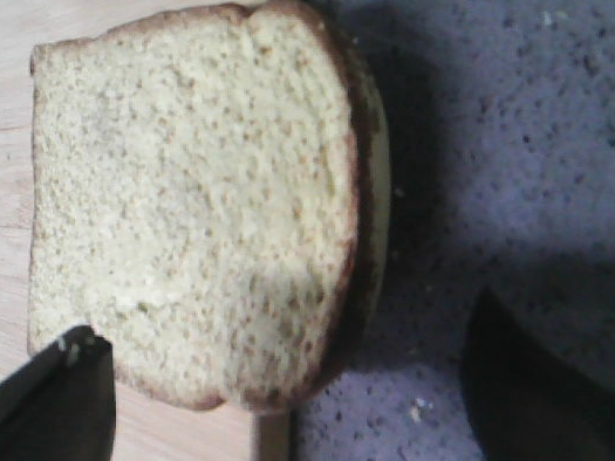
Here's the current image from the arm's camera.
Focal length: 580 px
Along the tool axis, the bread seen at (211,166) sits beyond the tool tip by 5 cm.
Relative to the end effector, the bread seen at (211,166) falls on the left.
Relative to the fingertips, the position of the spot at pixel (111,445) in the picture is lower.
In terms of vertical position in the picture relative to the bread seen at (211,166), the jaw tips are further down.
